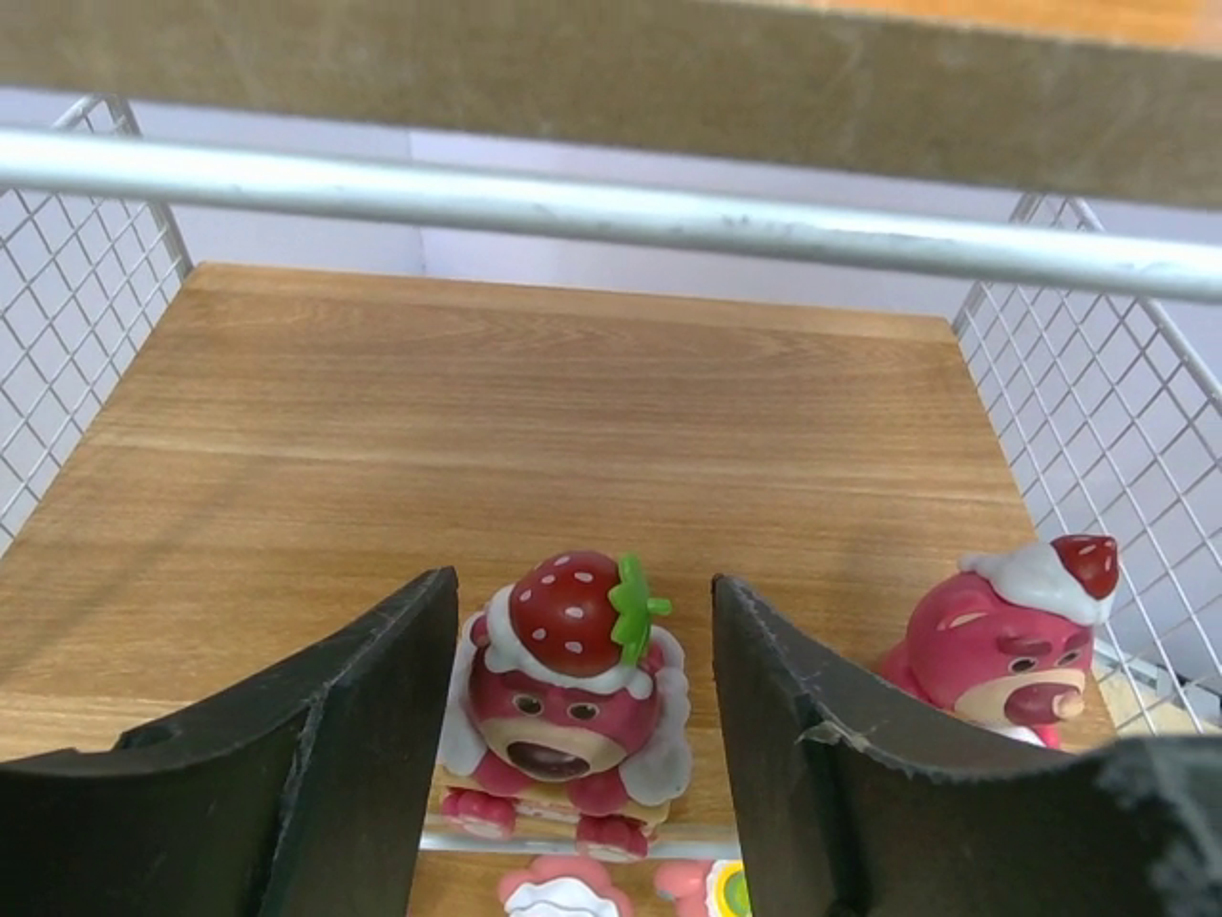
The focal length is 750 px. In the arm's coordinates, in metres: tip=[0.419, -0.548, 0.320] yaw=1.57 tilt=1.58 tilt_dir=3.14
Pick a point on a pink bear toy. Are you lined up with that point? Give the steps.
Pink bear toy: pixel (995, 650)
Spot straight below the gripper: (563, 875)
Error right in the picture ≈ 0.080 m
Error up in the picture ≈ -0.013 m (as if seen from straight overhead; perspective puts the point's pixel above the landing spot)
Picture right, in the arm's axes = (cos(yaw), sin(yaw)) = (cos(1.57), sin(1.57)) = (0.001, 1.000)
Picture up, in the arm's axes = (-sin(yaw), cos(yaw)) = (-1.000, 0.001)
Move = error right × picture right + error up × picture up = 0.080 × (0.001, 1.000) + (-0.013) × (-1.000, 0.001) = (0.013, 0.080) m
Target = tip + move = (0.419, -0.548) + (0.013, 0.080) = (0.432, -0.468) m
Length of the move = √(0.013² + 0.080²) = 0.081 m
Lined up (within 0.02 m)? 0.081 ≥ 0.02, so no
